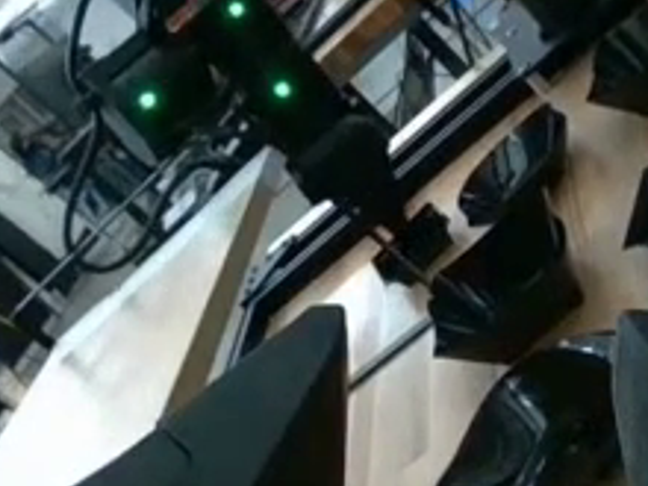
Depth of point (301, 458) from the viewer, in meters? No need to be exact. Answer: 0.08 m.
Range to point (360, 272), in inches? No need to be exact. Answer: 30 in.
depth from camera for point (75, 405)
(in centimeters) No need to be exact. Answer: 47 cm.
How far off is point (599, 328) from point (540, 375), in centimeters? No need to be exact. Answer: 6 cm.
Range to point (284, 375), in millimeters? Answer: 87 mm.
